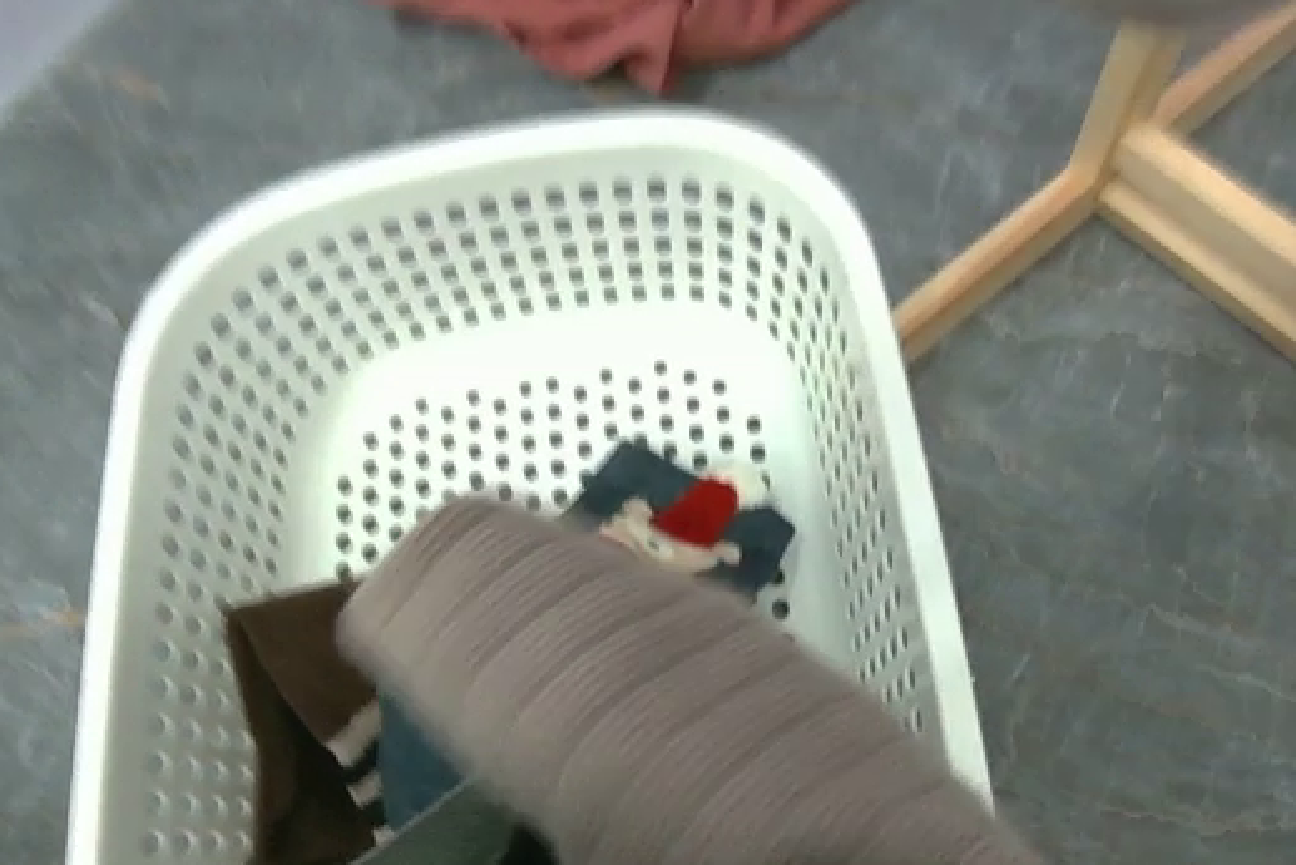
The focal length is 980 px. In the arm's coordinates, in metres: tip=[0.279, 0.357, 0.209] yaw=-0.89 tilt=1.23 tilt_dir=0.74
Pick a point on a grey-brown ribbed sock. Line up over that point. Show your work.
Grey-brown ribbed sock: pixel (665, 748)
Spot straight below the gripper: (621, 710)
Error right in the image ≈ 0.015 m
Error up in the image ≈ -0.017 m
Image right, in the arm's axes = (cos(yaw), sin(yaw)) = (cos(-0.89), sin(-0.89)) = (0.629, -0.777)
Image up, in the arm's axes = (-sin(yaw), cos(yaw)) = (0.777, 0.629)
Move = error right × image right + error up × image up = 0.015 × (0.629, -0.777) + (-0.017) × (0.777, 0.629) = (-0.004, -0.022) m
Target = tip + move = (0.279, 0.357) + (-0.004, -0.022) = (0.275, 0.335) m
Length of the move = √((-0.004)² + (-0.022)²) = 0.022 m
Already lined up (within 0.02 m)? 0.022 ≥ 0.02, so no
